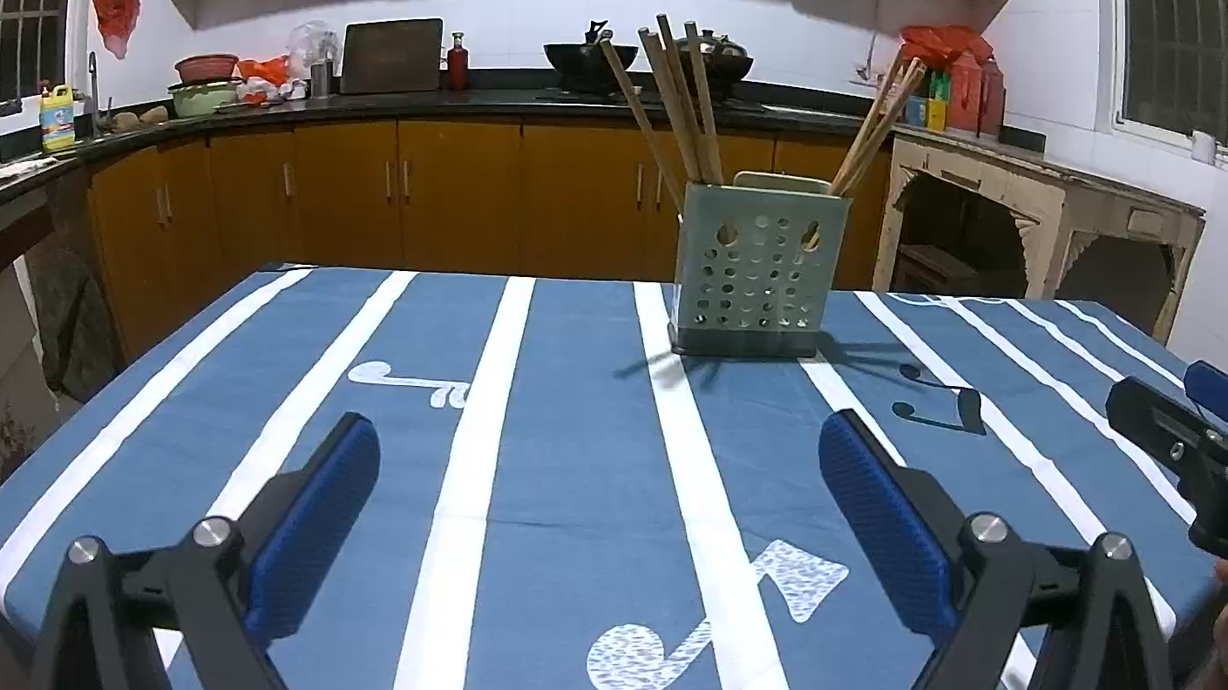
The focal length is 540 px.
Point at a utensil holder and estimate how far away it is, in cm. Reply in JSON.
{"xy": [760, 242], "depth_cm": 40.2}
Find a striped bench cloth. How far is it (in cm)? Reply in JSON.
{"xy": [600, 600], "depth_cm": 21.1}
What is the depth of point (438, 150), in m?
1.516
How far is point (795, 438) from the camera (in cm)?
33.1
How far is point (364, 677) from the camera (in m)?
0.155
